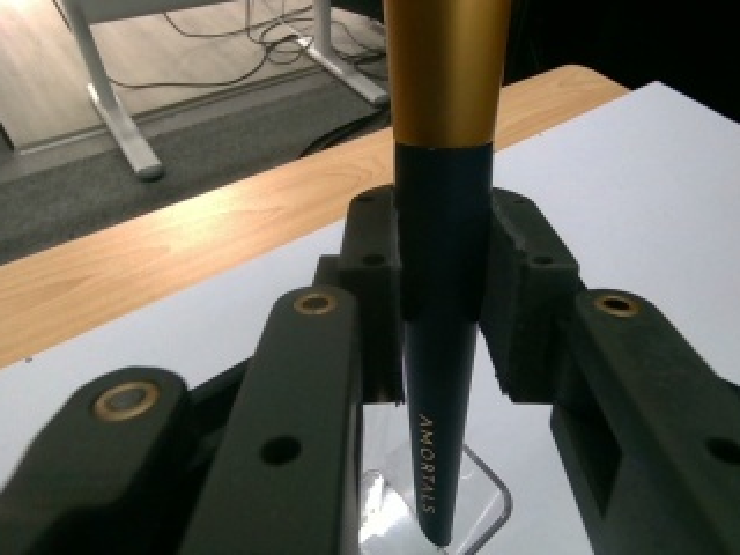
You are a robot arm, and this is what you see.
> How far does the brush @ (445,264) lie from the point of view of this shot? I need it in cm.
10.0 cm
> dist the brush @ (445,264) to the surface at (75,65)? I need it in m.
2.039 m
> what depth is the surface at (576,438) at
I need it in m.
0.074 m
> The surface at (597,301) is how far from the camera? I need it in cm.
7.5 cm
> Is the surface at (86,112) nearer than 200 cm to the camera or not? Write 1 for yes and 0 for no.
1
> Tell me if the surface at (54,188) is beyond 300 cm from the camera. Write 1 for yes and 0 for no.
0
